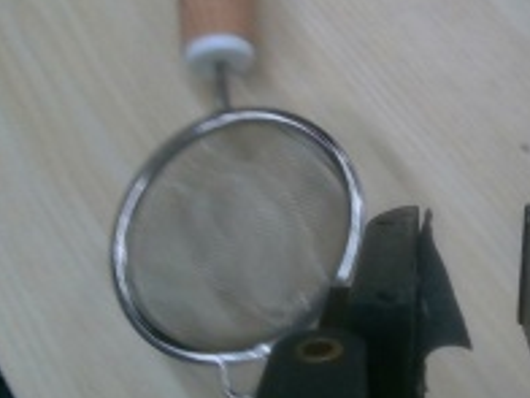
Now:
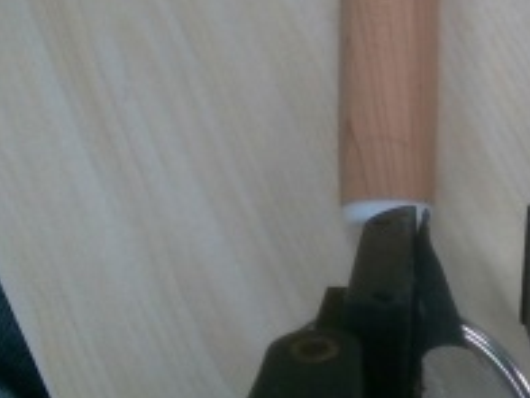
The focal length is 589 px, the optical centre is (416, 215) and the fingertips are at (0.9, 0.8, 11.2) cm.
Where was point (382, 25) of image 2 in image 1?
out of view
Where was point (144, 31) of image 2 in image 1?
out of view
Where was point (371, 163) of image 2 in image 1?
[198, 14]
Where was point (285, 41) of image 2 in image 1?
out of view
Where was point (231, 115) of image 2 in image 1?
[105, 42]
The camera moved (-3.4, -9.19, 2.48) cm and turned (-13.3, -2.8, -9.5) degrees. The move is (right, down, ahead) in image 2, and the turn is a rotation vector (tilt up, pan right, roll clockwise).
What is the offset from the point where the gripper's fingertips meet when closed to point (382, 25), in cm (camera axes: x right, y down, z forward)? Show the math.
Same point in image 1: out of view, so can't triangulate
Depth ≈ 14.0 cm
Right of the camera = (x - centre x) * depth / focal length = (382 - 416) * 14.0 / 589 = -0.8 cm
Down from the camera = (y - centre y) * depth / focal length = (25 - 215) * 14.0 / 589 = -4.5 cm
Offset = (right, down, depth) - fingertips = (-0.8, -4.5, 14.0) - (0.9, 0.8, 11.2) = (-1.7, -5.3, 2.8) cm
Would closing now pinch that exact spot? no
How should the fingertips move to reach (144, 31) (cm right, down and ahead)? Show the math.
Same point in image 1: out of view, so can't triangulate
Depth ≈ 15.7 cm
Right of the camera = (x - centre x) * depth / focal length = (144 - 416) * 15.7 / 589 = -7.3 cm
Down from the camera = (y - centre y) * depth / focal length = (31 - 215) * 15.7 / 589 = -4.9 cm
Offset = (right, down, depth) - fingertips = (-7.3, -4.9, 15.7) - (0.9, 0.8, 11.2) = (-8.2, -5.7, 4.5) cm
Would closing now pinch that exact spot? no
